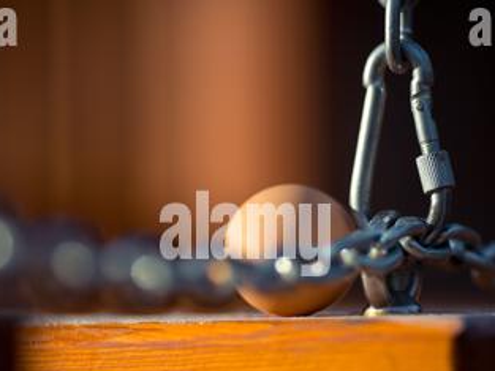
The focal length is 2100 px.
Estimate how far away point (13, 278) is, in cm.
66.5
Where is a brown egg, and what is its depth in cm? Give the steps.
Position in the image: (280, 240)
Endpoints: (279, 187), (299, 314)
Size in the image = sqrt((299 - 279)**2 + (314 - 187)**2) = 129 px
Physical size ~ 4.4 cm
Depth = focal length * physical size / size in the image = 2100 * 4.4 / 129 = 71.6 cm
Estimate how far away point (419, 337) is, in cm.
66.3
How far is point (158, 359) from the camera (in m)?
0.689
